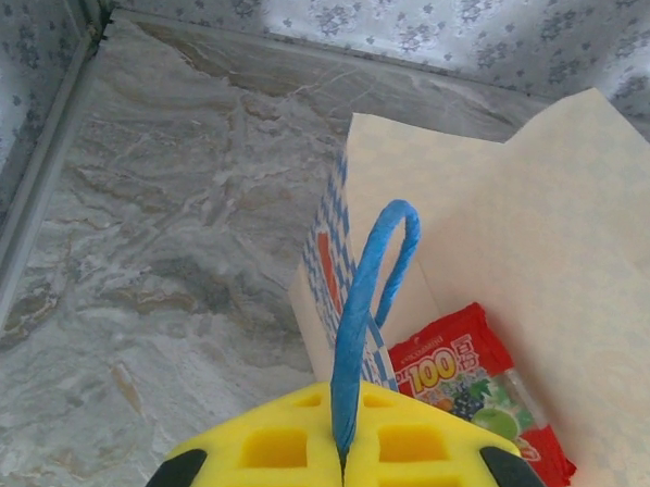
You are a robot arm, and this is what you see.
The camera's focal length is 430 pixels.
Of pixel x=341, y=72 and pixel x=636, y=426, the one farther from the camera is pixel x=341, y=72.
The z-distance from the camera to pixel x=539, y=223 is 29.2 cm.
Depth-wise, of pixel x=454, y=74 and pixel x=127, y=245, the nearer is pixel x=127, y=245.
